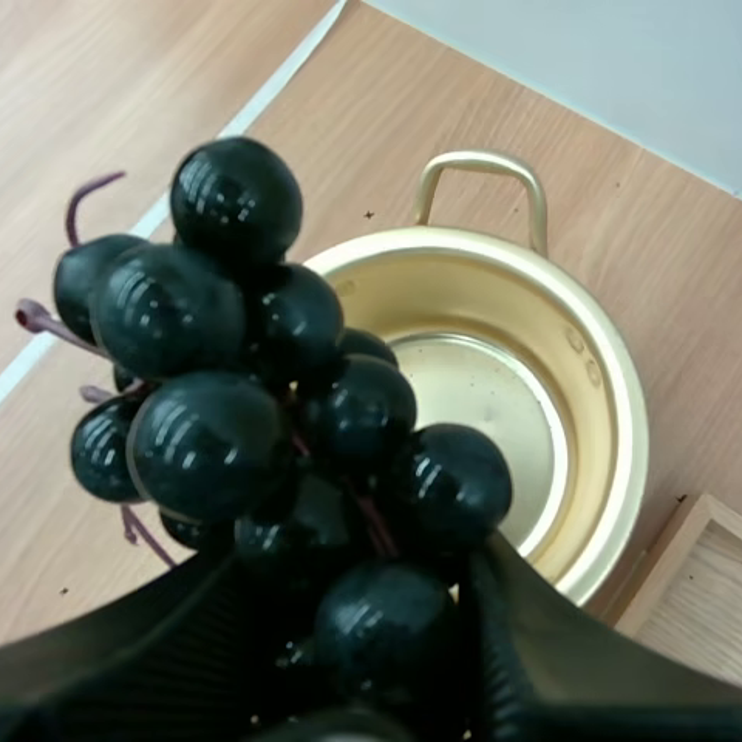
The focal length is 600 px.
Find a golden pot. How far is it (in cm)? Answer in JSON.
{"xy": [512, 308], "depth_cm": 23.7}
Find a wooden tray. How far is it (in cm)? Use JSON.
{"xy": [724, 602], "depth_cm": 24.8}
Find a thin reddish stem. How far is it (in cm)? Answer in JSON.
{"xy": [102, 181], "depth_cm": 34.8}
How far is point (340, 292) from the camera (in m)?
0.24
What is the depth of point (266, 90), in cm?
35.9
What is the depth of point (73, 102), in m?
0.37
